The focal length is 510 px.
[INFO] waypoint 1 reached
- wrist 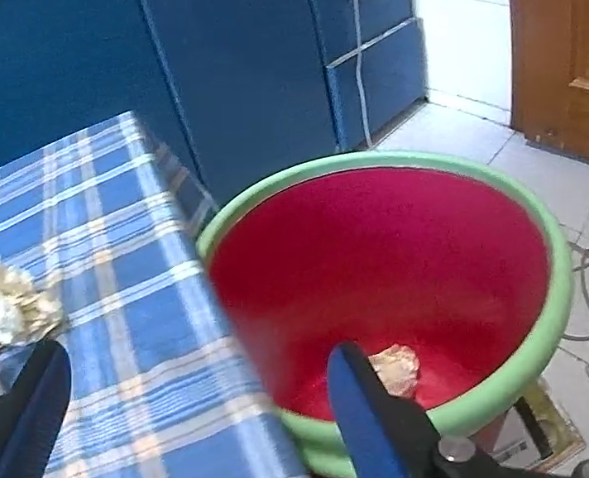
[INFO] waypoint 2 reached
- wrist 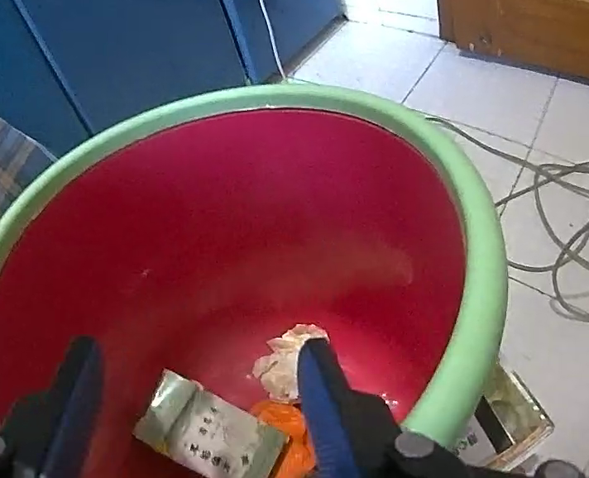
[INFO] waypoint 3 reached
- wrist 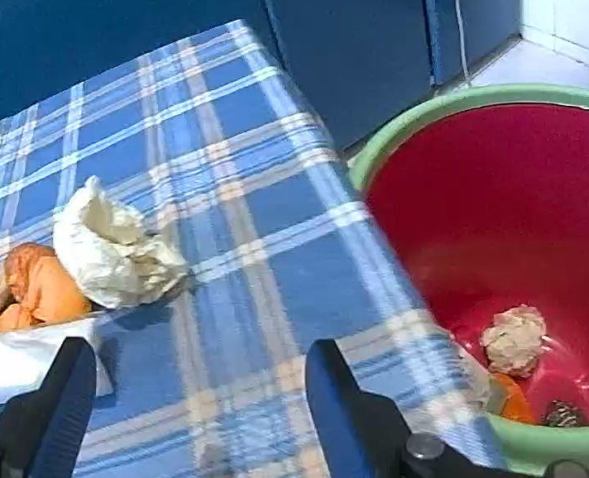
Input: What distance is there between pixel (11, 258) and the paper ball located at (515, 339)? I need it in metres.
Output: around 0.401 meters
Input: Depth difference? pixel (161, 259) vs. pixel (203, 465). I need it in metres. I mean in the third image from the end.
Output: around 0.108 meters
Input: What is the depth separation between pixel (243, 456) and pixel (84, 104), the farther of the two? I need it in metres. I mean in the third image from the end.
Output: around 0.538 meters
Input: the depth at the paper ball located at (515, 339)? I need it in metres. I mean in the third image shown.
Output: around 0.419 meters
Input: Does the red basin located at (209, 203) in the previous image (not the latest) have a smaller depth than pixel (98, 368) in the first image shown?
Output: no
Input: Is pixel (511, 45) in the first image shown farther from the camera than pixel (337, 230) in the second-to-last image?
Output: yes
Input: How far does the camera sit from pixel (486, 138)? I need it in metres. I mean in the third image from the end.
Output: around 1.272 meters
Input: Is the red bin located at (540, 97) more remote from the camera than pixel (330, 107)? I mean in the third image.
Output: no
